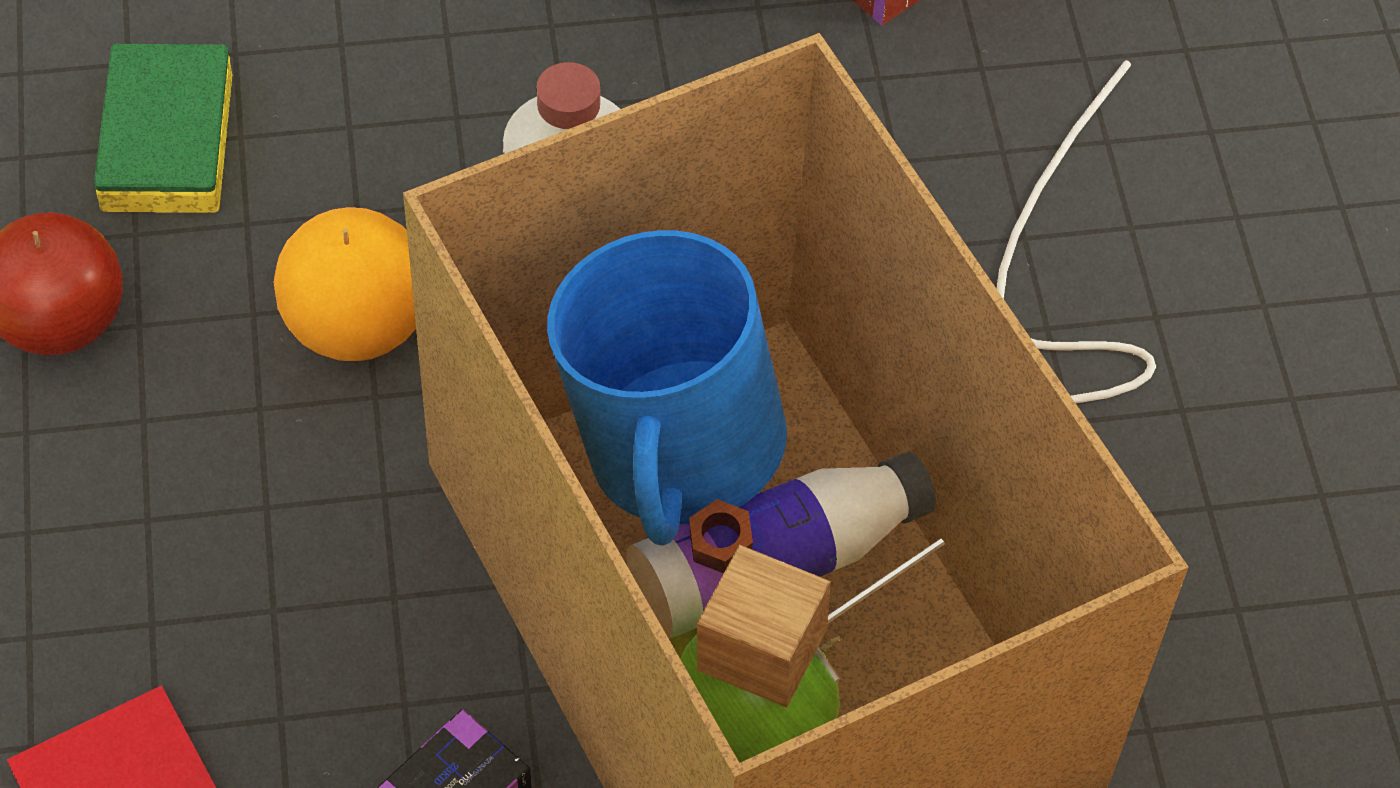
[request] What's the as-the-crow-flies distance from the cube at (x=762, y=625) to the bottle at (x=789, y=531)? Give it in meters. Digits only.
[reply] 0.09
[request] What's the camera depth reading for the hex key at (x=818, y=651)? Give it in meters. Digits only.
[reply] 1.18
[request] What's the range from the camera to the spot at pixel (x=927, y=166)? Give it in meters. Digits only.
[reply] 1.47
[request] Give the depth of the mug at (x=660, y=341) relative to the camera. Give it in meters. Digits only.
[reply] 1.25
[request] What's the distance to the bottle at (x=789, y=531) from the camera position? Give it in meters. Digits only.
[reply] 1.22
